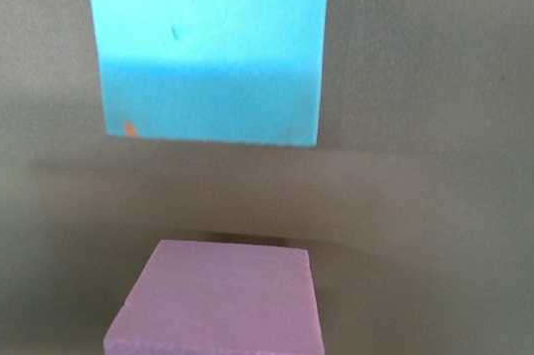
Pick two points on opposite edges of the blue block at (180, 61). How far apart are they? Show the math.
Physical span ≈ 5.8 cm
Edges: (99, 61), (322, 61)
Span in the image = 322 - 99 = 223 px
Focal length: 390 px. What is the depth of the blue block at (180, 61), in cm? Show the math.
Distance = focal length × physical span / span in the image = 390 × 5.8 / 223 = 10.1 cm
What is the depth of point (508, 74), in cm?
13.8
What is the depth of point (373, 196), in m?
0.166
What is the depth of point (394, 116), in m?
0.151
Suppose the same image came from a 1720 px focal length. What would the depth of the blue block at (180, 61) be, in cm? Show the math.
Distance = focal length × physical span / span in the image = 1720 × 5.8 / 223 = 44.7 cm
